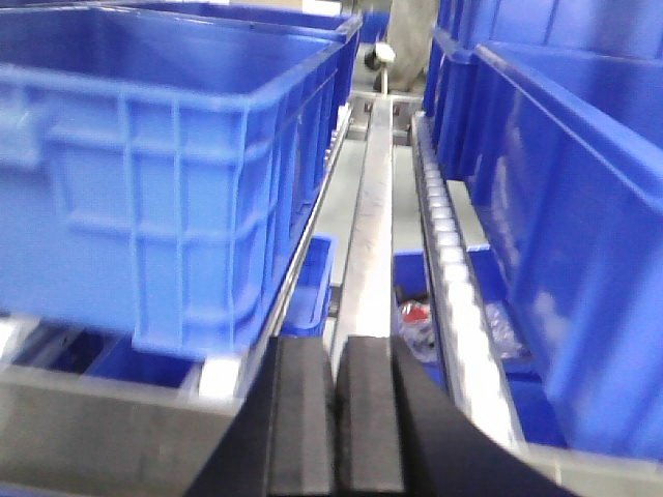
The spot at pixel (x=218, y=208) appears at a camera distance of 11.1 in.
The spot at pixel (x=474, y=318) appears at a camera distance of 14.9 in.
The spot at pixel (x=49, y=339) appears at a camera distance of 13.8 in.
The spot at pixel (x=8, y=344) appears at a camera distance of 12.9 in.
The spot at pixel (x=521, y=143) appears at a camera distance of 16.7 in.
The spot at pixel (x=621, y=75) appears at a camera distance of 23.3 in.
